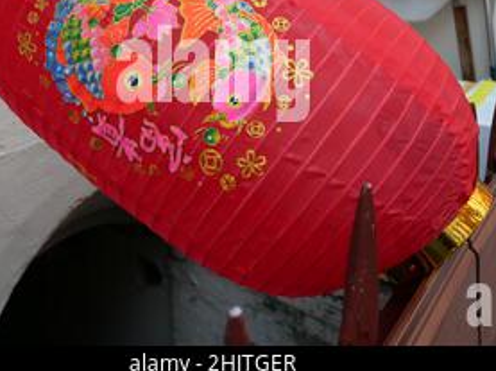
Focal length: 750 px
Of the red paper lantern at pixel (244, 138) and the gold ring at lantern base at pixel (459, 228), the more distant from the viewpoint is the gold ring at lantern base.
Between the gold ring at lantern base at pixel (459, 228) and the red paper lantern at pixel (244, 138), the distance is 28 cm.
